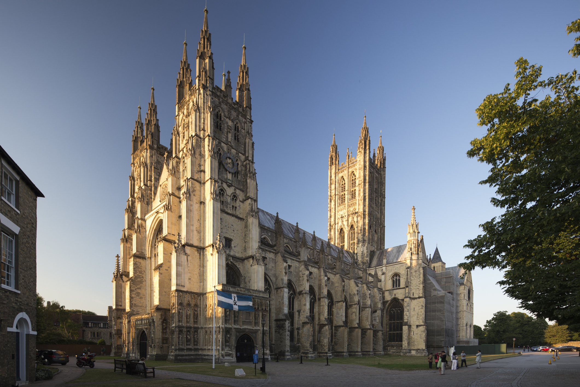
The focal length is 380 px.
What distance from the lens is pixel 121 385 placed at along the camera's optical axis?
16031 millimetres

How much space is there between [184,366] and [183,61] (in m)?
36.0

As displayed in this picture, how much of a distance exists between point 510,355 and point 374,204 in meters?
32.4

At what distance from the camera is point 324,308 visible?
46.7 metres

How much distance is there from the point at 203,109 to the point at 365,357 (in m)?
35.3

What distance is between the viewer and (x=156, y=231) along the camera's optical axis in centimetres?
4322

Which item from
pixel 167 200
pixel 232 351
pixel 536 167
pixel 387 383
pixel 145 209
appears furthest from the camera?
pixel 145 209

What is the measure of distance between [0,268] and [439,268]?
240 ft

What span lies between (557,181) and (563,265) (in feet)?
10.9

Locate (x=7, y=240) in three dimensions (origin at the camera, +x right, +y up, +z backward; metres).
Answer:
(-10.62, -1.79, -14.48)

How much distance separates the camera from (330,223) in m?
75.5

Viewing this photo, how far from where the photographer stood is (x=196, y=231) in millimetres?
37094

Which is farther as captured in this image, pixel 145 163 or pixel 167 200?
pixel 145 163

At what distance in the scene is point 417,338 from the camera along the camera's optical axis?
55.0 m

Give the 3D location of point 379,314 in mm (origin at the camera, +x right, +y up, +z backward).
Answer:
(13300, -17998, -57250)

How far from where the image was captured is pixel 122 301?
44219 millimetres

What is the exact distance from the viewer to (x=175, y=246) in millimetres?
34875

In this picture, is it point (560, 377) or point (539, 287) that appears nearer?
point (539, 287)

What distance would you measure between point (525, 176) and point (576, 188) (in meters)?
1.68

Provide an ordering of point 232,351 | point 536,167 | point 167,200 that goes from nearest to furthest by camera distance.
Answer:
point 536,167 → point 232,351 → point 167,200

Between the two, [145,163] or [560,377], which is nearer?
[560,377]

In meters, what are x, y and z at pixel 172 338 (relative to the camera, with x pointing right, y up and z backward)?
(-9.96, -12.24, -32.59)

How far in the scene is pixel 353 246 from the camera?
234 feet
